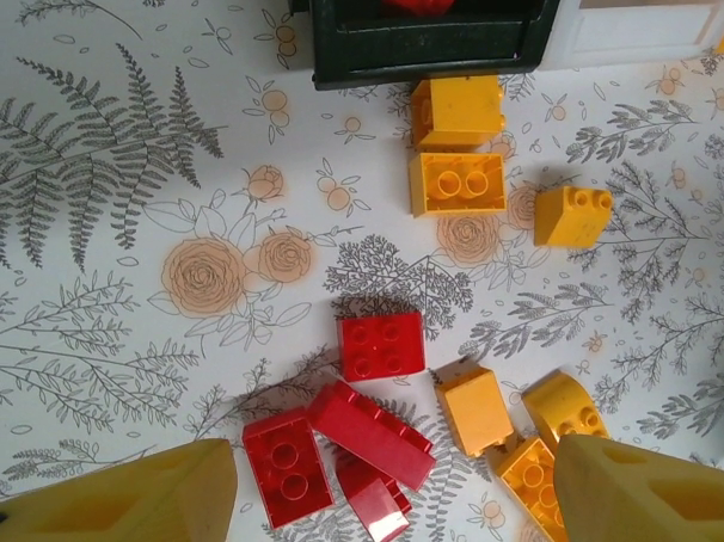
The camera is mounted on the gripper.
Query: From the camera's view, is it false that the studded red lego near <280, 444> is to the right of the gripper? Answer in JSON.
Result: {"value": "yes"}
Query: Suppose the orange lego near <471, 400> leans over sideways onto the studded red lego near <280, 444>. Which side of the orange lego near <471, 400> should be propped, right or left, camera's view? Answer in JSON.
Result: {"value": "left"}
